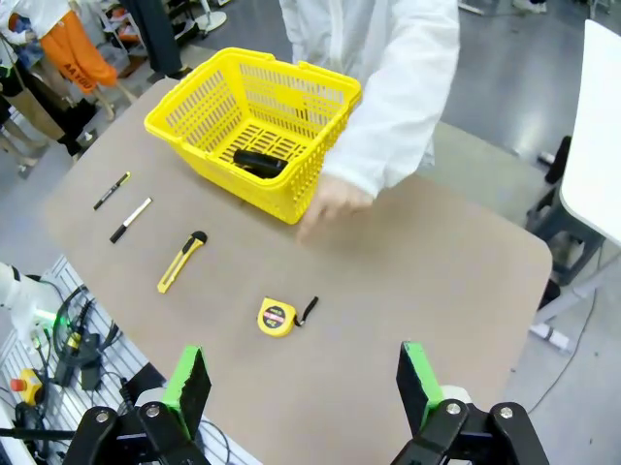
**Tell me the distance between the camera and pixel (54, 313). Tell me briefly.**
Measured from the camera, pixel (54, 313) is 31.2 inches away.

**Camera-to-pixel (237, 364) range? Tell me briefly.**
The depth of pixel (237, 364) is 22.1 inches.

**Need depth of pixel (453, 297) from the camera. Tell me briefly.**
The picture puts pixel (453, 297) at a depth of 21.9 inches.

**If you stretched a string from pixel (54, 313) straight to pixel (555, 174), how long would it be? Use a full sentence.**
The vector from pixel (54, 313) to pixel (555, 174) has a length of 89.5 inches.

